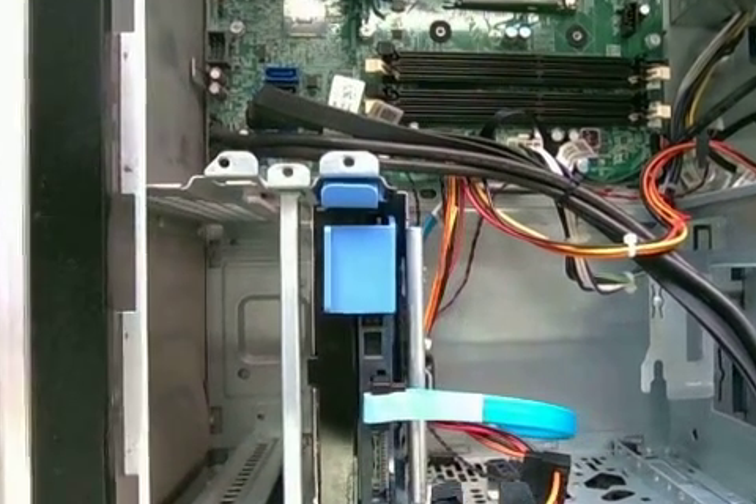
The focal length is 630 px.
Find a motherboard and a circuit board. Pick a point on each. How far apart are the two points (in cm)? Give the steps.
Motherboard: pixel (449, 3), depth: about 33.2 cm
Circuit board: pixel (281, 14), depth: about 32.2 cm
Gap across the image: about 8.8 cm
Depth gap = 33.2 - 32.2 = 1.0 cm
Distance = sqrt(gap across the image^2 + depth gap^2) = sqrt(8.8^2 + 1.0^2) = 8.9 cm
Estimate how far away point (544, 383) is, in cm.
35.2
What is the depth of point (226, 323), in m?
0.330
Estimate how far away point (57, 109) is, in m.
0.160
